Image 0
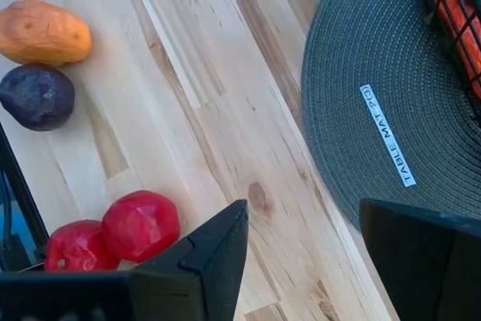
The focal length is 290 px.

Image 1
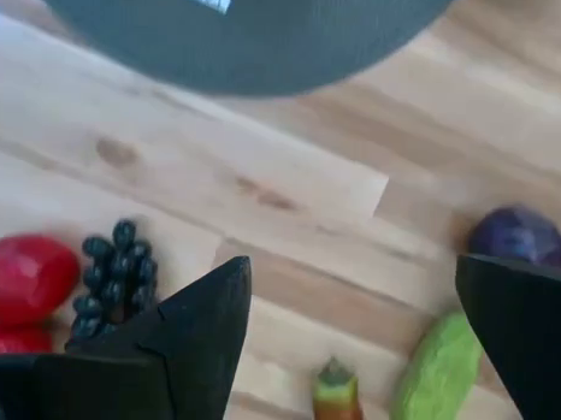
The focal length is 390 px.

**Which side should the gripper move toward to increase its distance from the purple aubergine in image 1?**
left

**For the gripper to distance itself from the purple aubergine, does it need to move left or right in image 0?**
right

